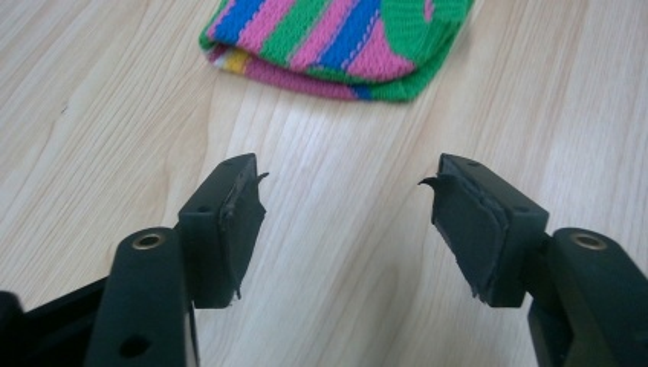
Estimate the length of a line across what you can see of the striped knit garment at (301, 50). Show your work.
Actual size: about 14.0 cm
Edges: (204, 50), (448, 50)
Size in the image = 448 - 204 = 244 px
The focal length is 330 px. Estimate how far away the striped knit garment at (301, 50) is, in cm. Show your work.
Distance from the camera = focal length * actual size / size in the image = 330 * 14.0 / 244 = 18.9 cm
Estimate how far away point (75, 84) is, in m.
0.22
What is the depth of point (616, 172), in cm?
13.5
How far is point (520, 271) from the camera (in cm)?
7.2
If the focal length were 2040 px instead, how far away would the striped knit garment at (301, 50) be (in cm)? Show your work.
Distance from the camera = focal length * actual size / size in the image = 2040 * 14.0 / 244 = 117.0 cm
